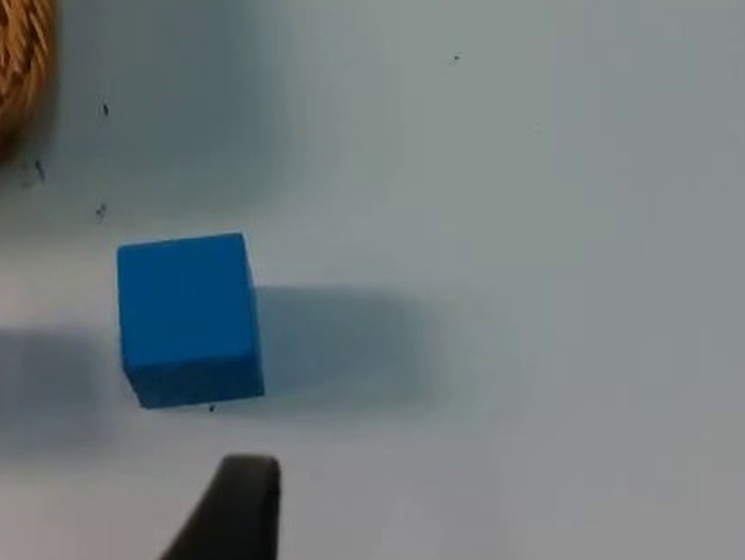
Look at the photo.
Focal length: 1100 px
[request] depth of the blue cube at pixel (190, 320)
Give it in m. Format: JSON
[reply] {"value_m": 0.407}
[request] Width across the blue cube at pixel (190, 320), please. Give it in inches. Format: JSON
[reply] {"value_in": 2.0}
